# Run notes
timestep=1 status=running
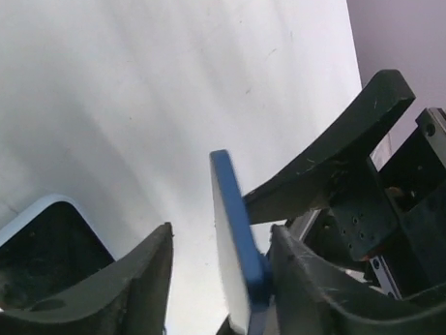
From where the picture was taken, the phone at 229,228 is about 138 mm away.
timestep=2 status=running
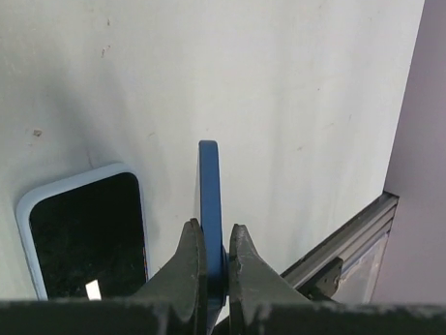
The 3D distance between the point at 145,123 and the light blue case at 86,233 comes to 79 mm.
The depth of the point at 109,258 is 246 mm.
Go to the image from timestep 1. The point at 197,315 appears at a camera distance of 332 mm.
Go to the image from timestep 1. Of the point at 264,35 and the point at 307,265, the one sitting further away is the point at 264,35.
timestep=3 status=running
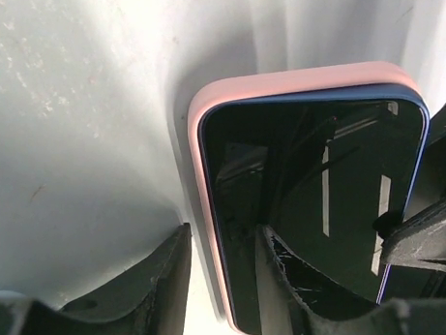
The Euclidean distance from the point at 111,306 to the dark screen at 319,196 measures 93 mm.
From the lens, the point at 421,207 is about 178 mm away.
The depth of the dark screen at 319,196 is 142 mm.
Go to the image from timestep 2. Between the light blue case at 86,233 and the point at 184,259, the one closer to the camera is the point at 184,259.
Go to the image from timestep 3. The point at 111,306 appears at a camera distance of 71 mm.
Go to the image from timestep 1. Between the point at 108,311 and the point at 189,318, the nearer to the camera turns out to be the point at 108,311.
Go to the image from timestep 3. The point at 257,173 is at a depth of 132 mm.
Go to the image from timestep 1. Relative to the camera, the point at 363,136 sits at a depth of 187 mm.
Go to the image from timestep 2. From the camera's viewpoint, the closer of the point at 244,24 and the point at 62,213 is the point at 62,213.
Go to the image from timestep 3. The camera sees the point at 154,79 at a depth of 113 mm.
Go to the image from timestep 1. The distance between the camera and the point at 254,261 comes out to 129 mm.
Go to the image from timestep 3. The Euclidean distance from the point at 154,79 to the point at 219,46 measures 28 mm.
